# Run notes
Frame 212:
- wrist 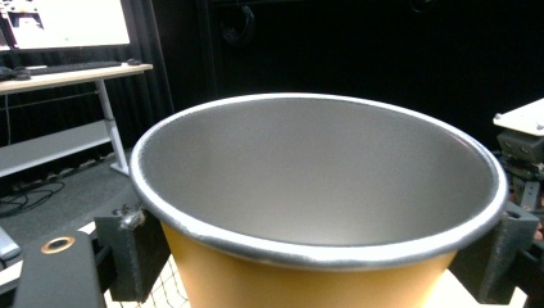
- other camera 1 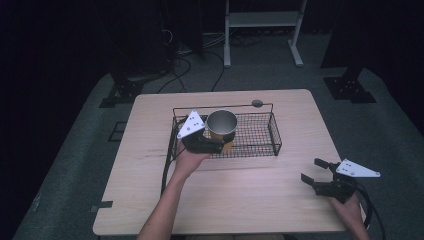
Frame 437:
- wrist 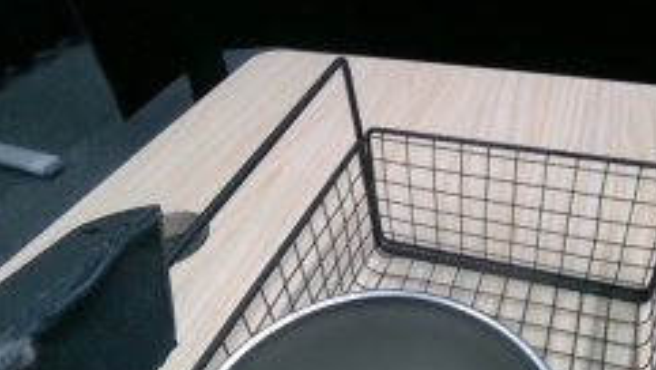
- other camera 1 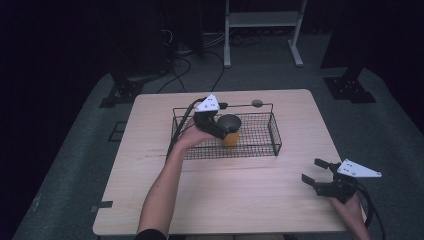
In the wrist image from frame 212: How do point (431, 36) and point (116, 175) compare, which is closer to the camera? point (431, 36)
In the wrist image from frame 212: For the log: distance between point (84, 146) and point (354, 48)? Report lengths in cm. about 177 centimeters
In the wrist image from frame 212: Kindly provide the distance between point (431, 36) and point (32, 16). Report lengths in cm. about 193 centimeters
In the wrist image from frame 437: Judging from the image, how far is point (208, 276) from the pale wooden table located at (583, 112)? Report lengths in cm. about 28 centimeters
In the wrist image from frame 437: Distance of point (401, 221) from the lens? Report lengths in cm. about 35 centimeters
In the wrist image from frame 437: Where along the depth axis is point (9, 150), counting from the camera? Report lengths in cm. about 182 centimeters
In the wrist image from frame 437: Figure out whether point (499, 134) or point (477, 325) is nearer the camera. point (477, 325)
